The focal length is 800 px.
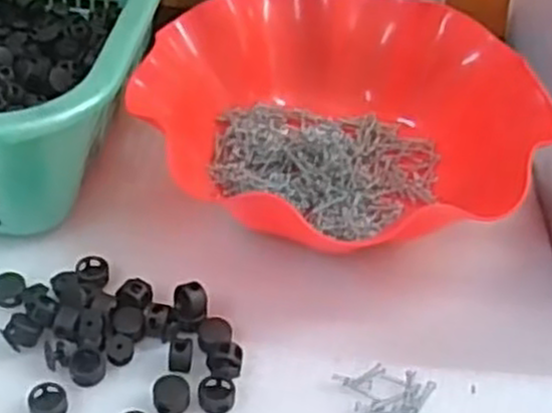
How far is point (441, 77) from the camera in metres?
0.520

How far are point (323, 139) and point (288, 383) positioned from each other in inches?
6.35

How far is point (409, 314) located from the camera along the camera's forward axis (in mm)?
423

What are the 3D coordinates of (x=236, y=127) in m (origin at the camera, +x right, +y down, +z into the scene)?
(-0.025, -0.049, 0.501)

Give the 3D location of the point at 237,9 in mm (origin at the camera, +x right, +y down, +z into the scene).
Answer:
(-25, -127, 521)

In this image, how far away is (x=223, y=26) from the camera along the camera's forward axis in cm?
51.7

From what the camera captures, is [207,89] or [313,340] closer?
[313,340]

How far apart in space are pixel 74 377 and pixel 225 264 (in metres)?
0.108

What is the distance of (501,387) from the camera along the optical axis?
0.389 metres

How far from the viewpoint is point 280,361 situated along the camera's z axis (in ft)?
1.277

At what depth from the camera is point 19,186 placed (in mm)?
412

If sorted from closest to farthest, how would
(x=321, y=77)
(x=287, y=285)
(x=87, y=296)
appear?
(x=87, y=296), (x=287, y=285), (x=321, y=77)

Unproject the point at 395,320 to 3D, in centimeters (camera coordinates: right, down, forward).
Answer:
(6.2, 5.9, 41.9)

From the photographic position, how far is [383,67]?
531mm

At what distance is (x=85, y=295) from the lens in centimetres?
39.2

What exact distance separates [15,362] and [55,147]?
0.368ft

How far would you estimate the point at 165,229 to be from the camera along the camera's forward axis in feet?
1.492

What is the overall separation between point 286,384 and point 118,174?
7.03 inches

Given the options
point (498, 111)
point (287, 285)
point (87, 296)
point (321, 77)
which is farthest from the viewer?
point (321, 77)

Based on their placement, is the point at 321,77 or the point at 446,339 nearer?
the point at 446,339

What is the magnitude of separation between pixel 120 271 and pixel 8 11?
0.865 feet

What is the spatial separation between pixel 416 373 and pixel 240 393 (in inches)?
3.36

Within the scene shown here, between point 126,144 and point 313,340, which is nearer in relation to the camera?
point 313,340
